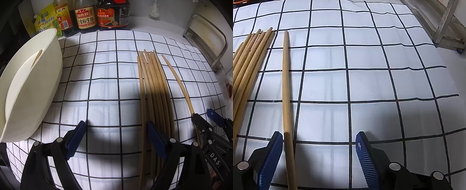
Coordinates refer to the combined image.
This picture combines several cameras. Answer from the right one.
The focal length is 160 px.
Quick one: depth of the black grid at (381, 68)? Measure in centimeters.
17.0cm.

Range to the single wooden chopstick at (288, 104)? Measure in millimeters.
139mm.

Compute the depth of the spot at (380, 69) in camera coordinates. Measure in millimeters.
169mm.

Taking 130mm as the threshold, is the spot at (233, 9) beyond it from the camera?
Yes.

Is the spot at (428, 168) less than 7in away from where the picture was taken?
Yes.

